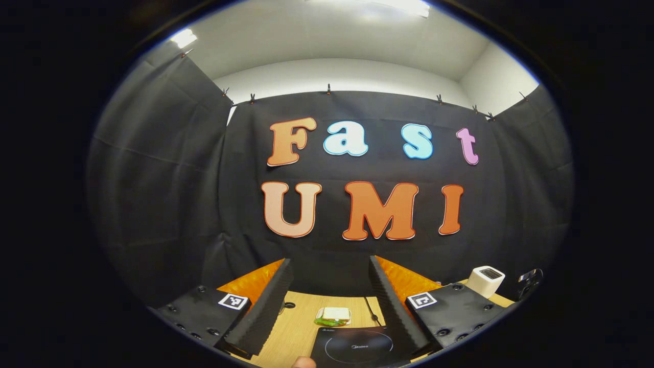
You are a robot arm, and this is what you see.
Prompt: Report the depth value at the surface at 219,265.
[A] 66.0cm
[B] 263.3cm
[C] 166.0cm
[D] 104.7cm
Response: [A] 66.0cm

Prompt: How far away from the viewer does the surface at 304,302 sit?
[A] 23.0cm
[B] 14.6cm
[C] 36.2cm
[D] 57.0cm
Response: [D] 57.0cm

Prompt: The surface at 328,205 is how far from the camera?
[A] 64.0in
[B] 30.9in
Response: [B] 30.9in

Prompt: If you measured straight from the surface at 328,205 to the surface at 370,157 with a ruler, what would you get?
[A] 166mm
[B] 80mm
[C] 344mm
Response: [C] 344mm

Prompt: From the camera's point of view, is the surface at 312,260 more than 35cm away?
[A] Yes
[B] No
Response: [A] Yes

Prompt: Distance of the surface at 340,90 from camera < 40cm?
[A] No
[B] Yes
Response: [A] No

